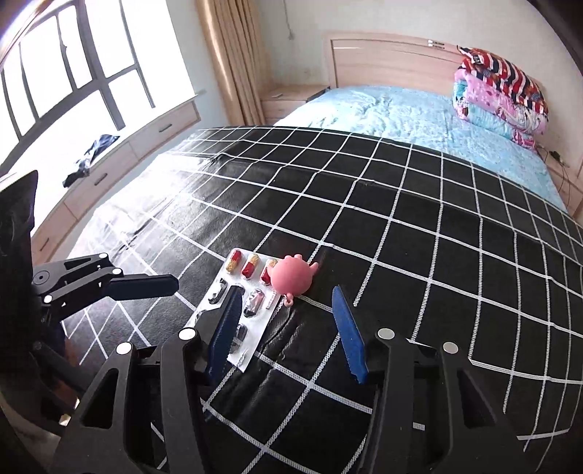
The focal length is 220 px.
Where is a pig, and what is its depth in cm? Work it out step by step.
Pixel: (291, 279)
Edges: (278, 259), (307, 290)
Span in the image = sqrt((307 - 278)**2 + (290 - 259)**2) = 42 px
True span ~ 2.9 cm
Depth = focal length * true span / span in the image = 220 * 2.9 / 42 = 15.2 cm
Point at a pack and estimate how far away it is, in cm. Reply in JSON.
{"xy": [254, 304], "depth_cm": 15.5}
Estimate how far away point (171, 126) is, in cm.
122.9
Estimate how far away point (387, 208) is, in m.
0.201
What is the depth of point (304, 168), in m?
0.266
